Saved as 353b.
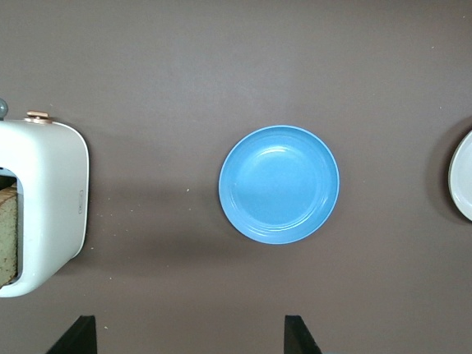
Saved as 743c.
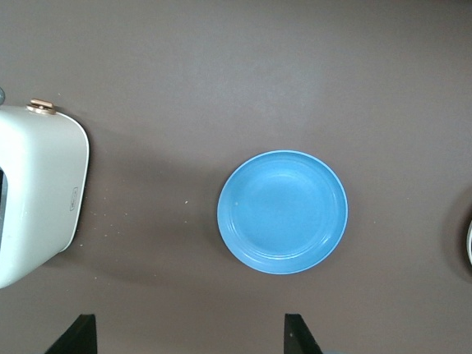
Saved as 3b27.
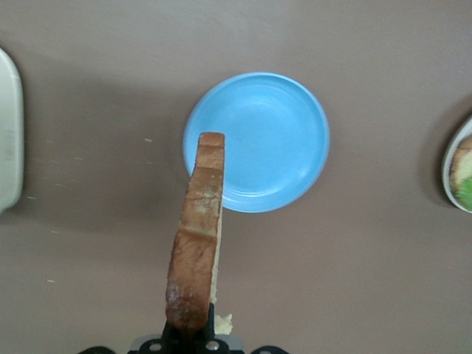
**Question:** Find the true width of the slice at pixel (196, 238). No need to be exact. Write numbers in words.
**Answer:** Two centimetres

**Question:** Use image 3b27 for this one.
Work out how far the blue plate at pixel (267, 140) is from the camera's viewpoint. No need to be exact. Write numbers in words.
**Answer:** Forty-five centimetres

